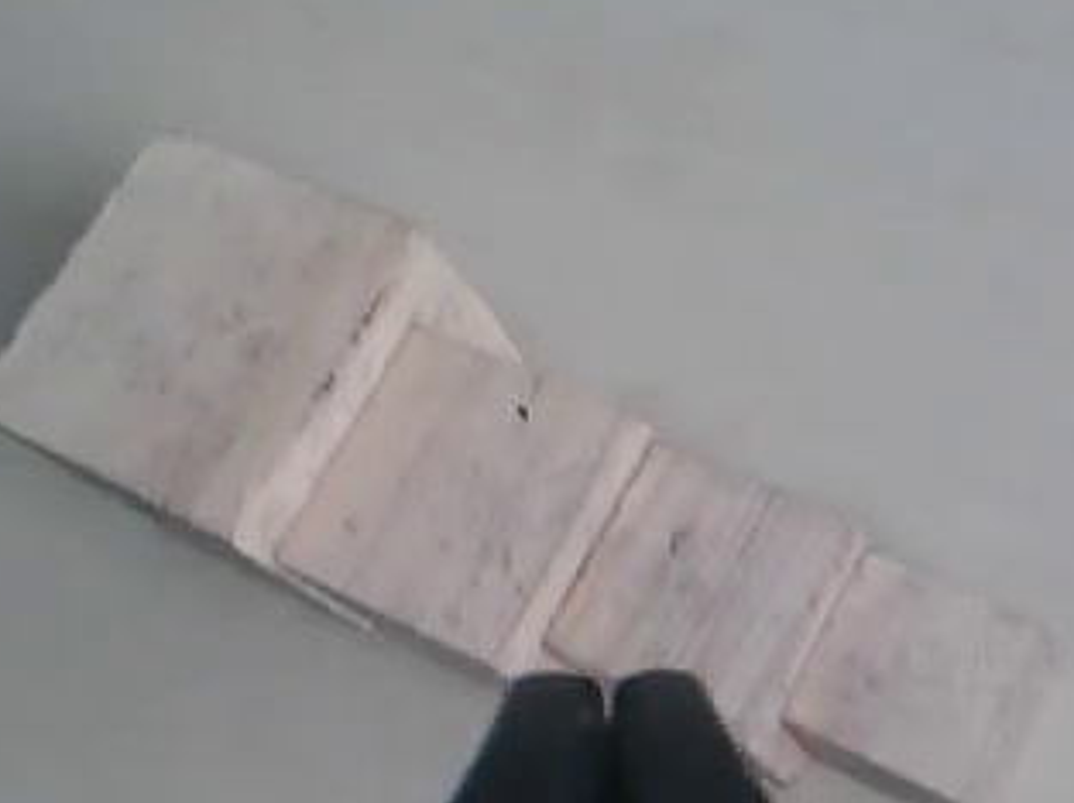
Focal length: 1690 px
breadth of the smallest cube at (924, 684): 4.6 cm
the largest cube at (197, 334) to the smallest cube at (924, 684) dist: 17.0 cm
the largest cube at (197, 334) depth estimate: 36.9 cm
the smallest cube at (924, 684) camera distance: 33.4 cm
